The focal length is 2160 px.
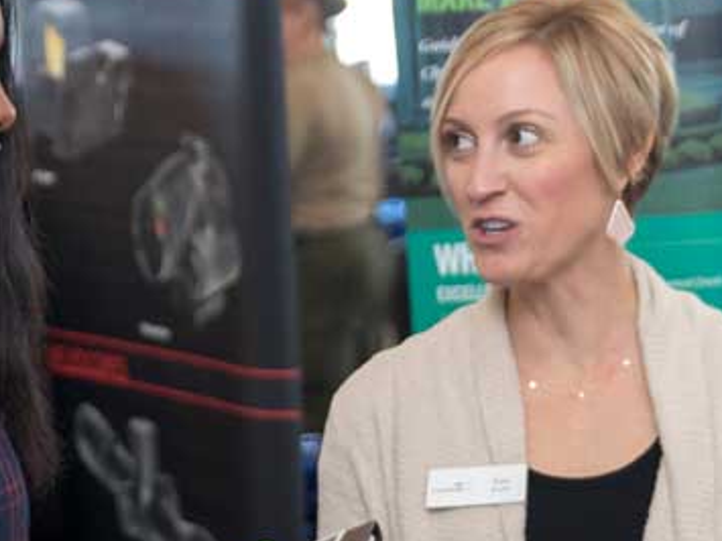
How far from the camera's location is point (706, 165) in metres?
3.33

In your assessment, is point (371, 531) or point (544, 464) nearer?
point (371, 531)

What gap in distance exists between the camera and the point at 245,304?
3.50 meters

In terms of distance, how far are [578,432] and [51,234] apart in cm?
177

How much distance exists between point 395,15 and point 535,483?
1318mm

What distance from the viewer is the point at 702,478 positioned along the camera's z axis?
2.32 meters

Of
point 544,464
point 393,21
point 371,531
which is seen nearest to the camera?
point 371,531

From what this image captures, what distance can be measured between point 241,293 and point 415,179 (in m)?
0.34

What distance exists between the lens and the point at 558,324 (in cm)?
248

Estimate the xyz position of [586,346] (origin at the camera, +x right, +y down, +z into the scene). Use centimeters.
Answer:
(26, 9, 247)

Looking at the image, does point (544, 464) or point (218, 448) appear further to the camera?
point (218, 448)

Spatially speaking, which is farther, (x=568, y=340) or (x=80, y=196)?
(x=80, y=196)

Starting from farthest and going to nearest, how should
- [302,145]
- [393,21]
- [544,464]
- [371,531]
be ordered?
[302,145] > [393,21] > [544,464] > [371,531]

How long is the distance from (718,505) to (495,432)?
260mm

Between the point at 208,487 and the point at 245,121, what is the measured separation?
0.65 m

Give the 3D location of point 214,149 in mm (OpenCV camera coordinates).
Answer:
(-235, -195, 3517)

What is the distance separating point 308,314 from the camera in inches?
219

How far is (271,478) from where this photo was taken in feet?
11.6

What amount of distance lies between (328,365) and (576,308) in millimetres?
3099

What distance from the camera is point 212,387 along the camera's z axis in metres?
3.62

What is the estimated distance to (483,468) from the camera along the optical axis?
2361 mm

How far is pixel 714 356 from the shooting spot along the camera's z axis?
95.2 inches

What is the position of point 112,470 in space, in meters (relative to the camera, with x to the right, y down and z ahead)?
(-0.45, 0.36, 3.93)
